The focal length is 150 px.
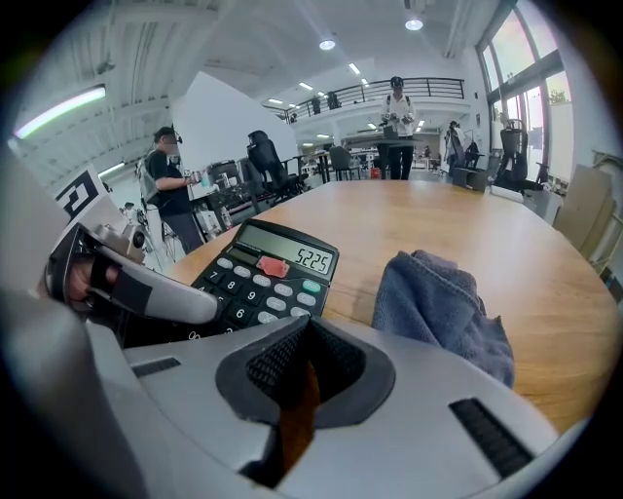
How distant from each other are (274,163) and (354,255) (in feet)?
6.212

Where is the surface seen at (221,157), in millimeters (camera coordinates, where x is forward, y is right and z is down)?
(2379, -1807, -1732)

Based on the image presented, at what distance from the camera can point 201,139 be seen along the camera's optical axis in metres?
1.925

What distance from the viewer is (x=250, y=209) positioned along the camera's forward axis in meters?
2.814

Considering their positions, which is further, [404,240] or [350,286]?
[404,240]

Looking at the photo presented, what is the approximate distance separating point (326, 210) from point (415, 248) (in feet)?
0.857

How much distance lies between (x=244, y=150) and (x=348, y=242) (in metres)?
3.731

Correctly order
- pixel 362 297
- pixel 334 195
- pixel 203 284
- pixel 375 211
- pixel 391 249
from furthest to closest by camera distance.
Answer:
pixel 334 195 > pixel 375 211 > pixel 391 249 > pixel 362 297 > pixel 203 284

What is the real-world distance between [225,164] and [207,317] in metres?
3.150

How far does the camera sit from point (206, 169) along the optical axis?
2.167 meters

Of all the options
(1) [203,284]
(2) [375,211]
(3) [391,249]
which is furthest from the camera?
(2) [375,211]

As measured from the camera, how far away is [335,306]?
13.7 centimetres

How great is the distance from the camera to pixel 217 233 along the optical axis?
184.2 cm

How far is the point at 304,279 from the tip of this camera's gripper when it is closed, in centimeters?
3.1

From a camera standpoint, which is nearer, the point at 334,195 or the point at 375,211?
the point at 375,211

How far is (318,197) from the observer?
56.6 cm

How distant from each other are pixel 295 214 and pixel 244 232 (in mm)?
281

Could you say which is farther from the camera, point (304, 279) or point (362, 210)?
point (362, 210)

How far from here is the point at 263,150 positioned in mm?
1571

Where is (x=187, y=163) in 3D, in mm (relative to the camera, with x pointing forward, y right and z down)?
(1840, -2124, -1382)

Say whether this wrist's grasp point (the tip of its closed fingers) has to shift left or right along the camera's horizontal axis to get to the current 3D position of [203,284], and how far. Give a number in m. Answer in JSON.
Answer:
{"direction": "left", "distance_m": 0.082}

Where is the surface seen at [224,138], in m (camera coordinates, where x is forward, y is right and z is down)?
(2.343, -1.805, -2.165)

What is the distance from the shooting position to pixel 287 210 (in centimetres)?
47.8

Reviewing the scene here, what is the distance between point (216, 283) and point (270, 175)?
2.003 m

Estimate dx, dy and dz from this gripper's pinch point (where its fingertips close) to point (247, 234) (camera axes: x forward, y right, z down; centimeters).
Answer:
(3.5, -5.9, -6.4)

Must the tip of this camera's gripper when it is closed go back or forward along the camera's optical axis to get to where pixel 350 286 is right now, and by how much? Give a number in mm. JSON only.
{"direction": "forward", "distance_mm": 50}

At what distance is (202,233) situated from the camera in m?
1.899
